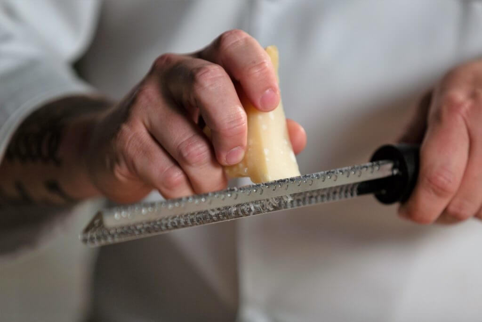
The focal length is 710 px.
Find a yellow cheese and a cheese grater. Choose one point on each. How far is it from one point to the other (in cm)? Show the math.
Yellow cheese: pixel (266, 142), depth ≈ 45.0 cm
Cheese grater: pixel (261, 198), depth ≈ 42.1 cm
Offset in the image plane ≈ 3.4 cm
Depth offset = 45.0 - 42.1 = 2.9 cm
Distance = √(offset in the image plane² + depth offset²) = √(3.4² + 2.9²) = 4.5 cm
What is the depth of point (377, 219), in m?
0.61
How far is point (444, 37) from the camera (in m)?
0.58
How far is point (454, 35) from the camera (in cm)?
57.7
